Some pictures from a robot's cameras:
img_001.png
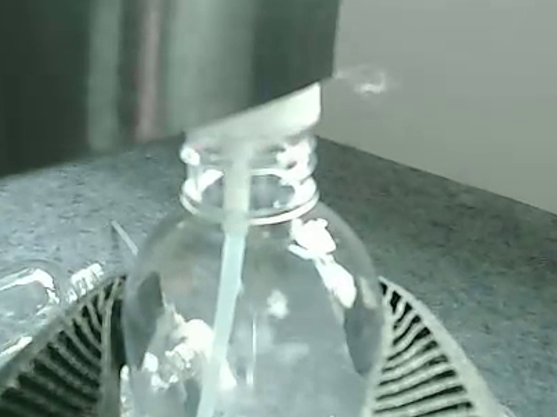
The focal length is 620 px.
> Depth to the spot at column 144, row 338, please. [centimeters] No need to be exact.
About 11 cm.
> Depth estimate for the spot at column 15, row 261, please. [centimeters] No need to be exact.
About 32 cm.
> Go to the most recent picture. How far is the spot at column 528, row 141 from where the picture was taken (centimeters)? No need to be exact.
About 43 cm.
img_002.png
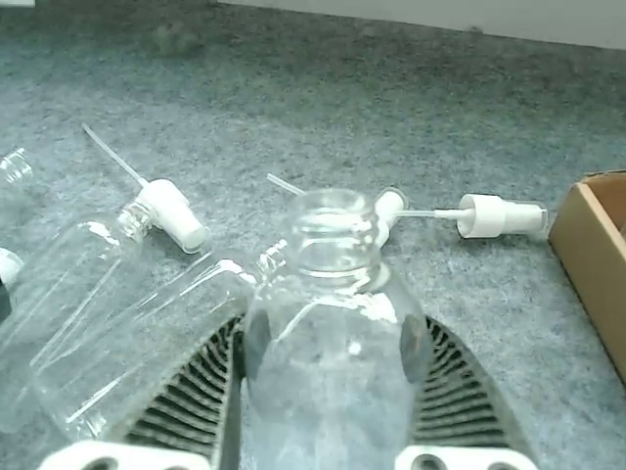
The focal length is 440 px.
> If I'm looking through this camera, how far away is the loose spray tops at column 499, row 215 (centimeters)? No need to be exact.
About 23 cm.
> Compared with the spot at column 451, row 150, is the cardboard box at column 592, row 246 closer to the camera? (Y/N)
Y.
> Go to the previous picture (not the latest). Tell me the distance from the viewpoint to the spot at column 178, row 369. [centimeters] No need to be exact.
About 10 cm.
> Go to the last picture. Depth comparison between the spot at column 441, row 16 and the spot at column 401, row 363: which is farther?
The spot at column 441, row 16.
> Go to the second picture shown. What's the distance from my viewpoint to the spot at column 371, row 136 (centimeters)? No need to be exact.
About 30 cm.
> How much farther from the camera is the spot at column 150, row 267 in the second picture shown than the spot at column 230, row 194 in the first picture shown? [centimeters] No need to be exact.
14 cm.
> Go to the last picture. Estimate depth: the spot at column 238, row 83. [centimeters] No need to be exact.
About 34 cm.
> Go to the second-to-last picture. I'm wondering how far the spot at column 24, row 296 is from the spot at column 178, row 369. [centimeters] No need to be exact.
About 22 cm.
